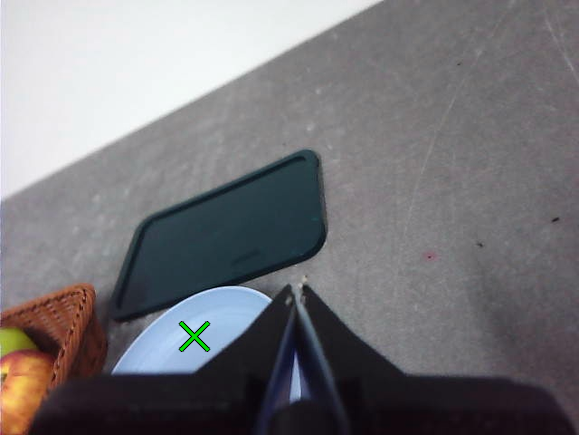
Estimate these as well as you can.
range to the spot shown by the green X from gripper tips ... 29.5 cm
